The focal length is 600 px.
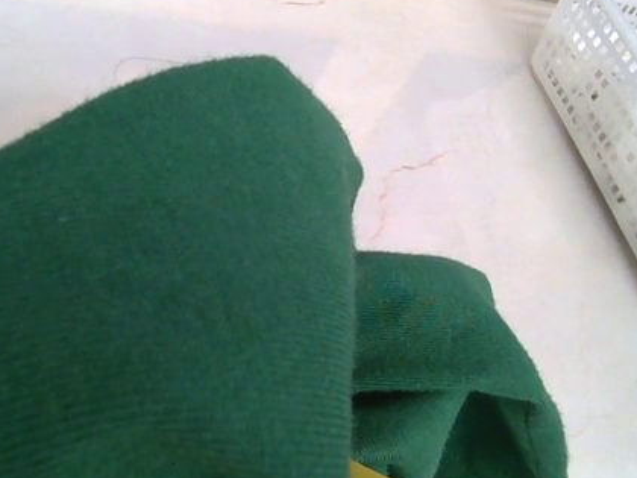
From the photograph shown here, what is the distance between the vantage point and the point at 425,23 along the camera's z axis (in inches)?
22.10

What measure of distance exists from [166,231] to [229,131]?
1.6 cm

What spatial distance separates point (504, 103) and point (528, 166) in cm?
6.7

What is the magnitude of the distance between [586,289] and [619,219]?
8.2 cm

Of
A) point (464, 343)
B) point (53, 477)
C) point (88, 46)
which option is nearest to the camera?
point (53, 477)

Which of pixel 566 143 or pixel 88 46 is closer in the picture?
pixel 88 46

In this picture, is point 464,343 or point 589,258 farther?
point 589,258

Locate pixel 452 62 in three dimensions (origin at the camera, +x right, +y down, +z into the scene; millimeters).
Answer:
(117, -155, 547)

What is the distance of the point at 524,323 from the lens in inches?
16.68

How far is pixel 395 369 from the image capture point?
10.5 cm

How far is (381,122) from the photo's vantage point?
46.7 centimetres

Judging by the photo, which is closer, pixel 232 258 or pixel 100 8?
pixel 232 258

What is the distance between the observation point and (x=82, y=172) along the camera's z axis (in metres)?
0.06

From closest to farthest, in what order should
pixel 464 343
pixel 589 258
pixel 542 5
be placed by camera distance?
pixel 464 343 → pixel 589 258 → pixel 542 5

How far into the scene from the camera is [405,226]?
16.65 inches

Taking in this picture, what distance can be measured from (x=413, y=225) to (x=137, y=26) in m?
0.24

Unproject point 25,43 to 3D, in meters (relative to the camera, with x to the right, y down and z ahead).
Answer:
(-0.186, -0.125, 0.363)

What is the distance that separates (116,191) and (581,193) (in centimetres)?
52.8

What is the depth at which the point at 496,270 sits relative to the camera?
439mm

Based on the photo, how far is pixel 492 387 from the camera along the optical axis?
10.8 centimetres

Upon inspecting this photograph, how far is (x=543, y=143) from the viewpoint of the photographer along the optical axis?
1.780 feet

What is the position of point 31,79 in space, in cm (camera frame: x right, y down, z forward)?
(-17.7, -9.8, 35.2)

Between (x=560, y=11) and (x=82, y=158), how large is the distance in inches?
22.82
